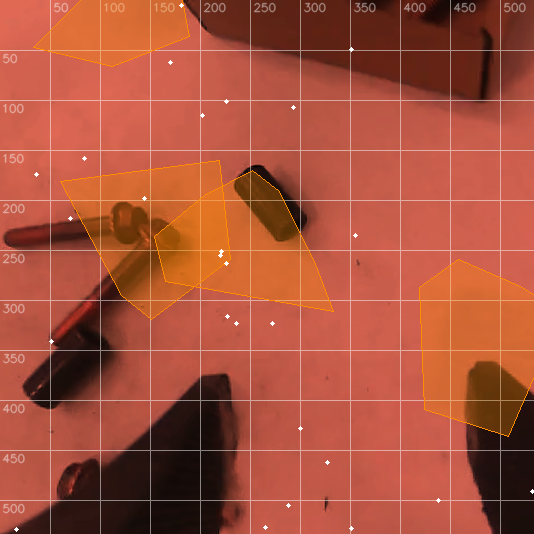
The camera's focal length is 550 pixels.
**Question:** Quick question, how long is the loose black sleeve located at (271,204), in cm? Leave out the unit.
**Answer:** 3.8

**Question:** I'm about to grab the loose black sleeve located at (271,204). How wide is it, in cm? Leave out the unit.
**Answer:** 1.8

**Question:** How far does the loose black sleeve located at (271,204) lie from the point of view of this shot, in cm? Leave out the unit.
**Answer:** 24.4

